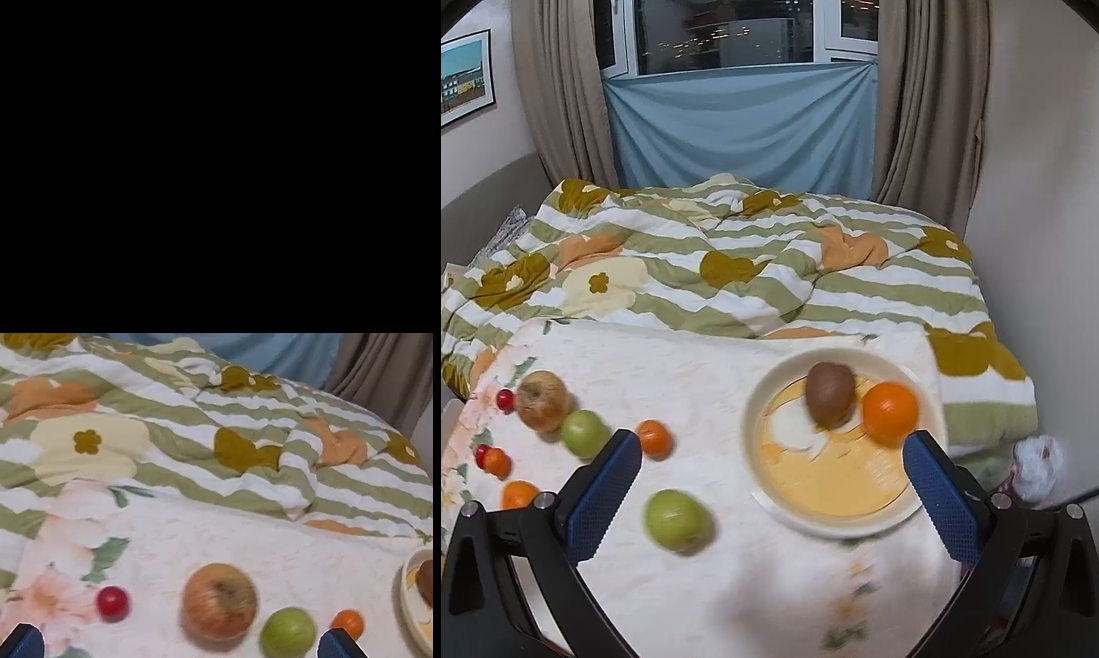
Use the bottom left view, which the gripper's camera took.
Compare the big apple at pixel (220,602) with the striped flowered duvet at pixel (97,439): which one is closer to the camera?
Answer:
The big apple
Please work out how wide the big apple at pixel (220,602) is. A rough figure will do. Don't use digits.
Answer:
Seven centimetres
